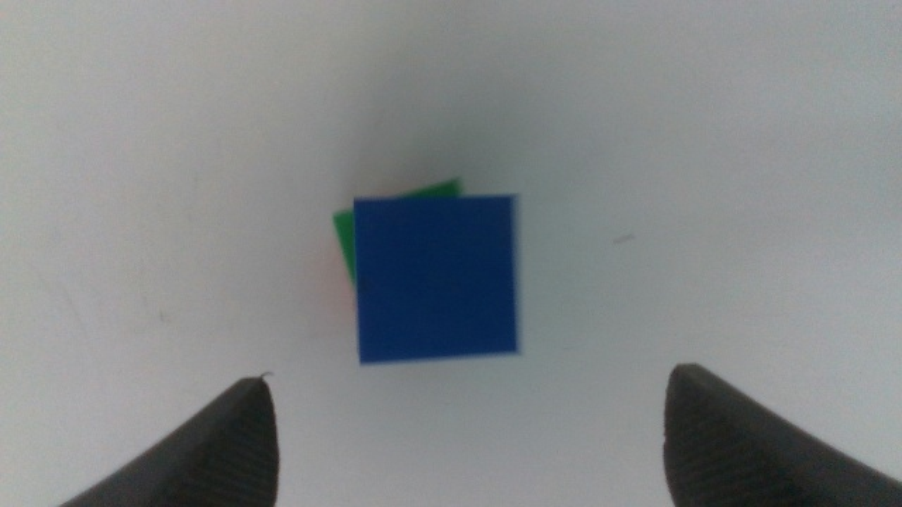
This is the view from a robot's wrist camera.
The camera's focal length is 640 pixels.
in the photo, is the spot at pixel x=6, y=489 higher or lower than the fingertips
Lower.
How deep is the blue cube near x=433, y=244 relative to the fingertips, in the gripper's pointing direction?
Approximately 10.2 cm.
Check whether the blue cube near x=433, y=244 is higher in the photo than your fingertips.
Yes.
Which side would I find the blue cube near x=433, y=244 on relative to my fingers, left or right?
Left.
